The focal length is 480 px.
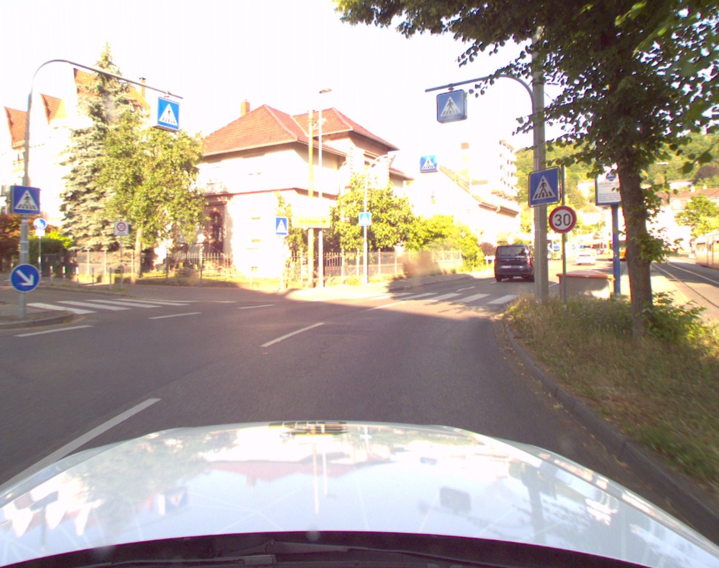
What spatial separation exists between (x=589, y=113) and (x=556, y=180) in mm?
3818

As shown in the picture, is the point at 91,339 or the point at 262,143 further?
the point at 262,143

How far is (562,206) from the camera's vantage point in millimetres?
10777

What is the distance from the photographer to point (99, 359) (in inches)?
264

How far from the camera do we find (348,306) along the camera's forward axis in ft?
47.9

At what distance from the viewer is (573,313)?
9.19 metres

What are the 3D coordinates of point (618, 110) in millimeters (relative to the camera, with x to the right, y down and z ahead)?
(3737, -2543, 7424)

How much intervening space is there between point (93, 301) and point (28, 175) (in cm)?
4135

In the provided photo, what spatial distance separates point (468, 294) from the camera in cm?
1913

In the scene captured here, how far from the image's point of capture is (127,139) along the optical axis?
2172 cm

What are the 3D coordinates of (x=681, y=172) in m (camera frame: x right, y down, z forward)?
(2.80, -1.00, 4.59)

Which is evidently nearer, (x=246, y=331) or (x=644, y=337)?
(x=644, y=337)

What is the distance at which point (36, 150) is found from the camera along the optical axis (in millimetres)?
46062

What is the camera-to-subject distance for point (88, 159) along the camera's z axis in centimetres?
2589

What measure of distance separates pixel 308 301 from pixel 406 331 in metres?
8.01

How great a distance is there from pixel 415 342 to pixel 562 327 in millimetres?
2379

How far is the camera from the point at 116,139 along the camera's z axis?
2201cm

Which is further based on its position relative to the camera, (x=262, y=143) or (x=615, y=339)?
(x=262, y=143)

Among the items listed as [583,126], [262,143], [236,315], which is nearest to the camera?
[583,126]

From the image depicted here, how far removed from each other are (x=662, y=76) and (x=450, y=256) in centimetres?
3727

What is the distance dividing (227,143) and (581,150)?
25.2 metres

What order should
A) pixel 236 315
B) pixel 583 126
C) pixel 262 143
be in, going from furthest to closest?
pixel 262 143, pixel 236 315, pixel 583 126

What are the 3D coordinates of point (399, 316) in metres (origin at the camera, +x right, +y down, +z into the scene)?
(0.90, 0.74, 12.20)
